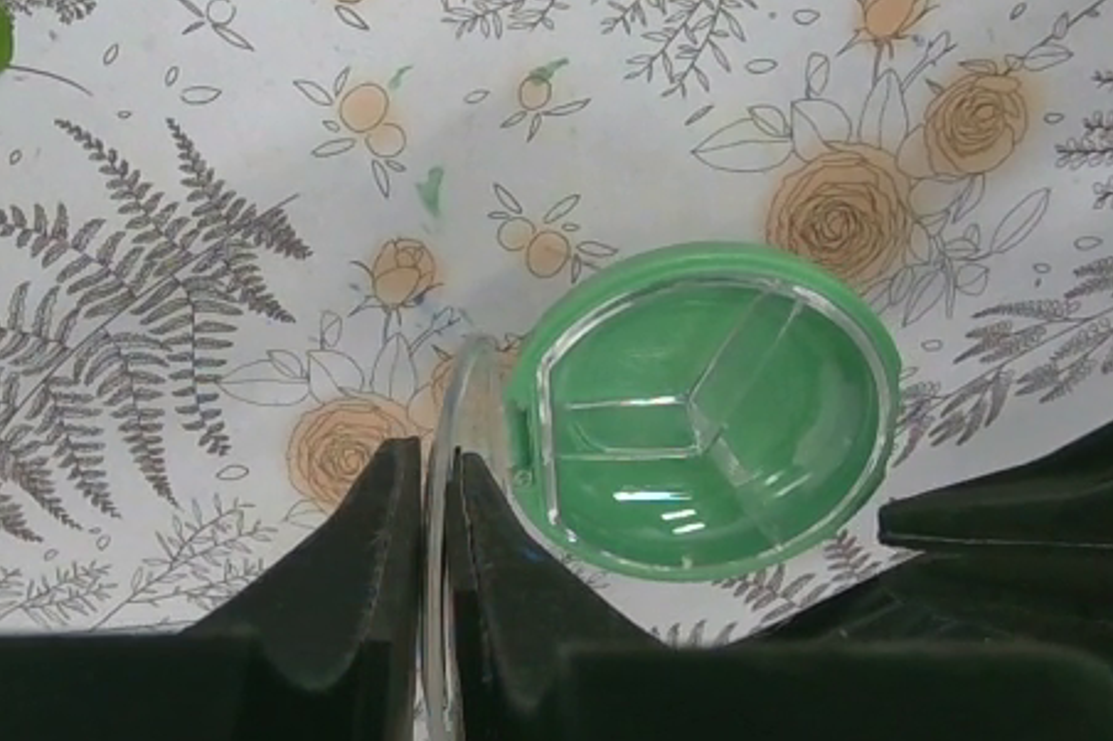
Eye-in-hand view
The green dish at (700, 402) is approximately 7.0cm in width.
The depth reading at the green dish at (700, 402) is 19.0cm.
